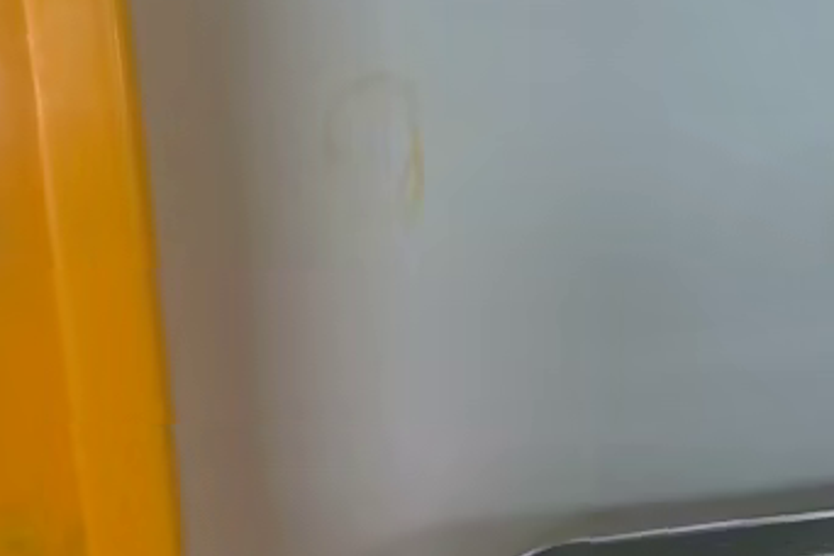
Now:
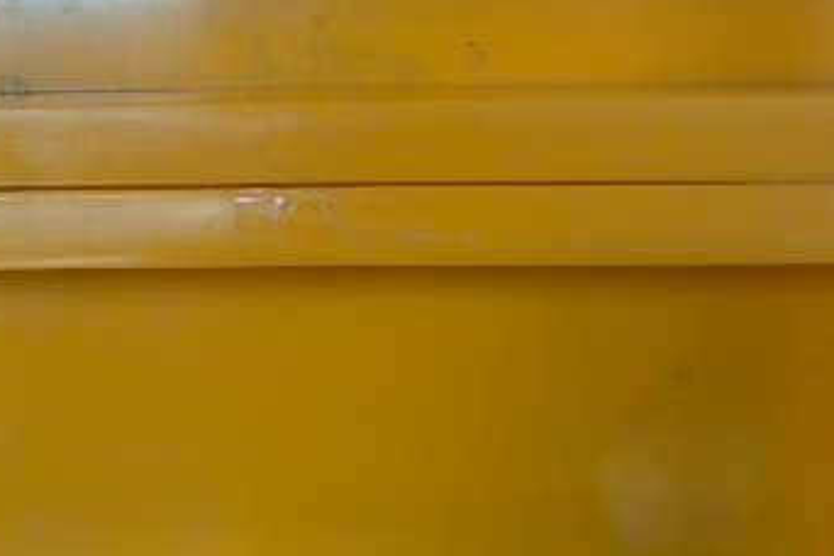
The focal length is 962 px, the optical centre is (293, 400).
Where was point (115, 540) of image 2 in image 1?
out of view
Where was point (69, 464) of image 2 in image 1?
out of view
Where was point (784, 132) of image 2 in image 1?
out of view
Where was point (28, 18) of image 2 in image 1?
out of view
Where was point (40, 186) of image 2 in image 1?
out of view
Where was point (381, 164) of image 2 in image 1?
out of view
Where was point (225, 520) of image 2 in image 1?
out of view
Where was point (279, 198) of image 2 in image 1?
out of view
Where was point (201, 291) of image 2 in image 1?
out of view
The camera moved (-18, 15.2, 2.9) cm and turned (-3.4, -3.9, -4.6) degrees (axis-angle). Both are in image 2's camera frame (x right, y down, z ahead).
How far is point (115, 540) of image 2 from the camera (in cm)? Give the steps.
In image 1: out of view, so can't triangulate
Depth ≈ 27.3 cm
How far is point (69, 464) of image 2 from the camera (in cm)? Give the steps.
In image 1: out of view, so can't triangulate
Depth ≈ 26.7 cm
